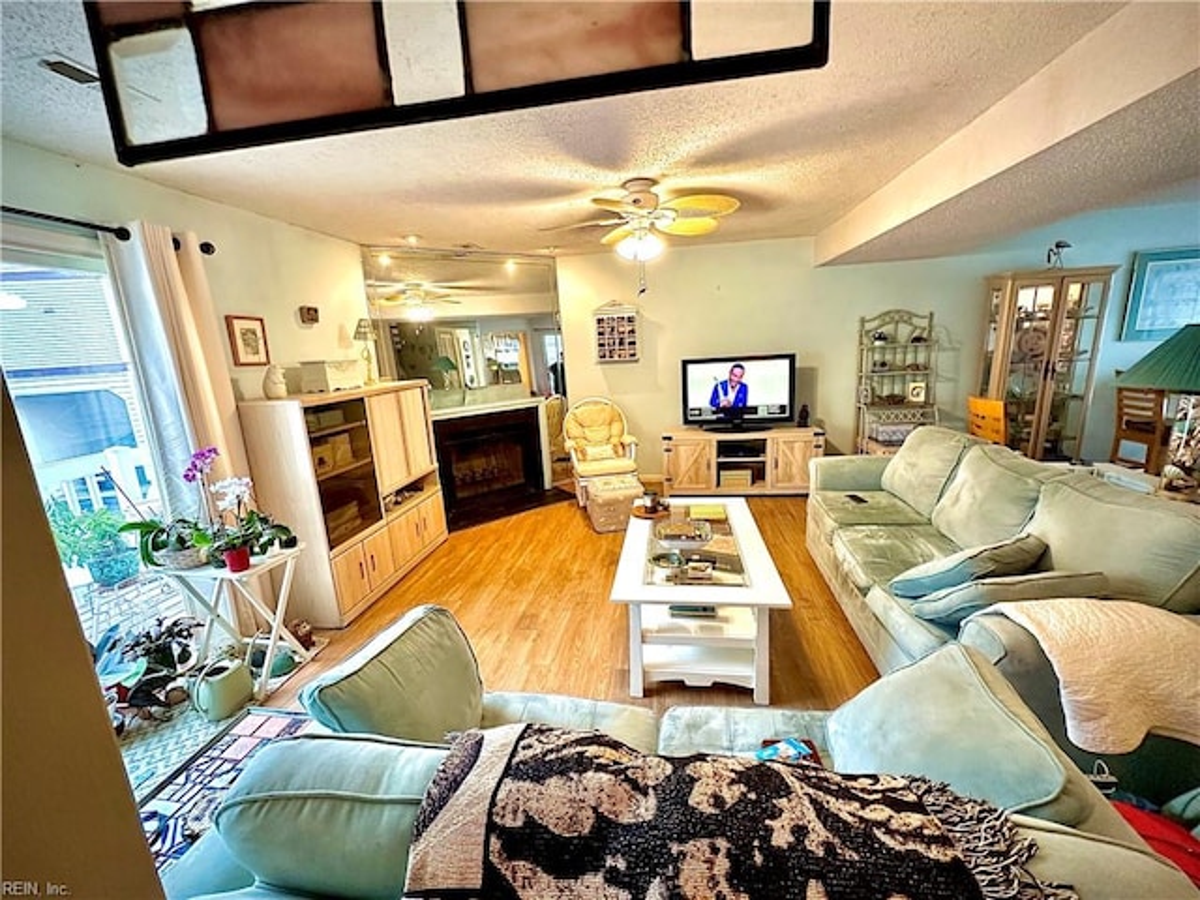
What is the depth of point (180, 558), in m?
2.022
